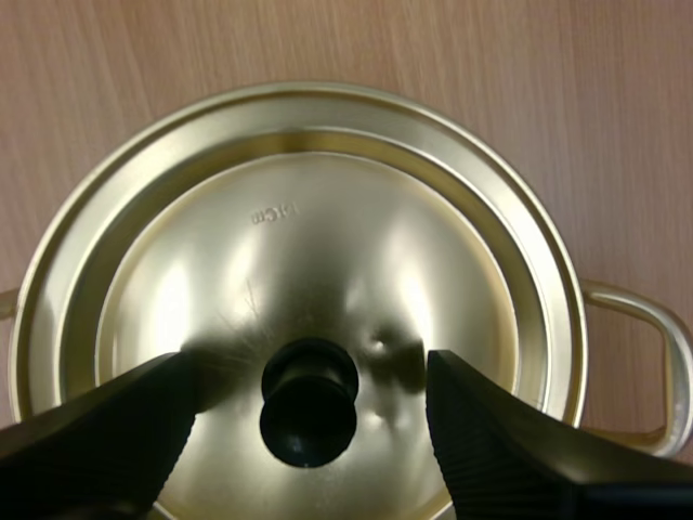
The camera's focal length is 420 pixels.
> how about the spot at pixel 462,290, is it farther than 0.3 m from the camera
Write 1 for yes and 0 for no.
0
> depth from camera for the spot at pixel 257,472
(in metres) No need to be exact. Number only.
0.14
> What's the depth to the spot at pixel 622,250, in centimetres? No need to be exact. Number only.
21
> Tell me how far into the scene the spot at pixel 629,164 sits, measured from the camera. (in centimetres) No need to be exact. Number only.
20
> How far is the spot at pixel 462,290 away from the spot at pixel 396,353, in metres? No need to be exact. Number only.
0.03
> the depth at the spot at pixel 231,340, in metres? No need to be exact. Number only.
0.13
